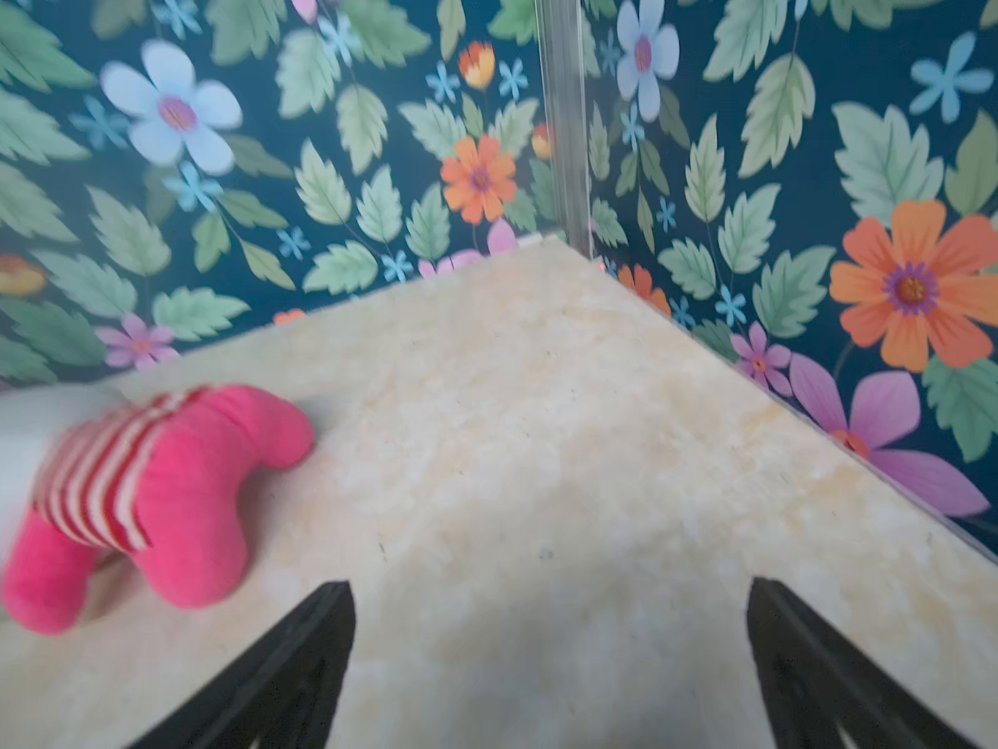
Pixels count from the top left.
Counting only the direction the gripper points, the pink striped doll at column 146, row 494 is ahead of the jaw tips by 0.07 meters.
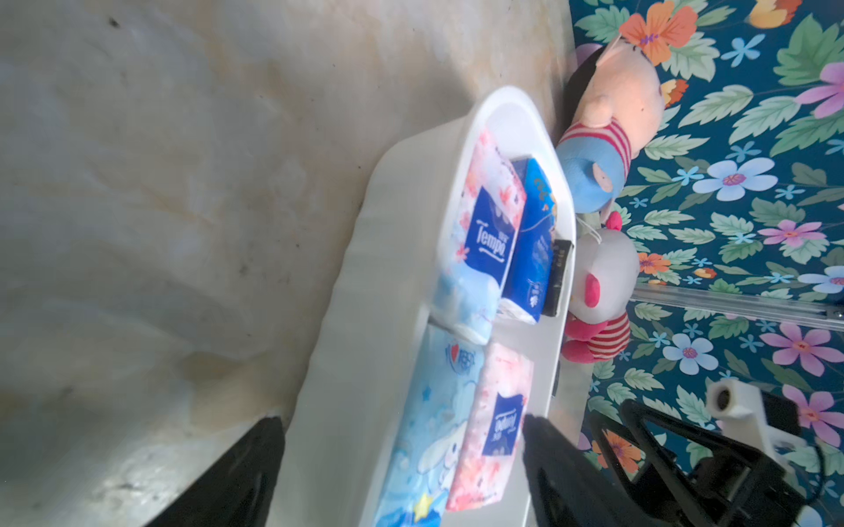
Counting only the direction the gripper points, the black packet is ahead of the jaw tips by 0.09 meters.
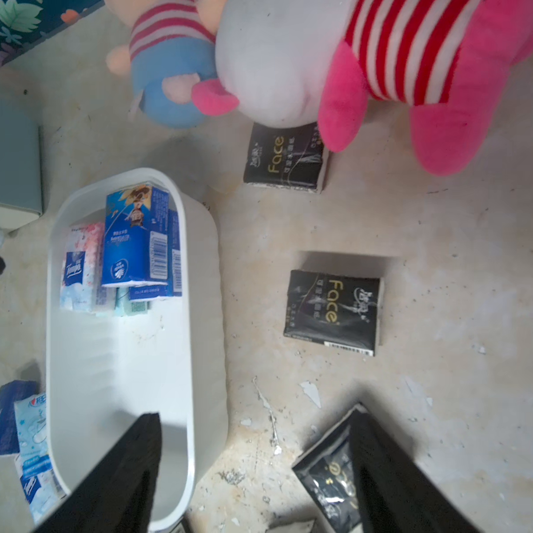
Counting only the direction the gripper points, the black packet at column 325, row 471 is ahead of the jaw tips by 0.06 meters.
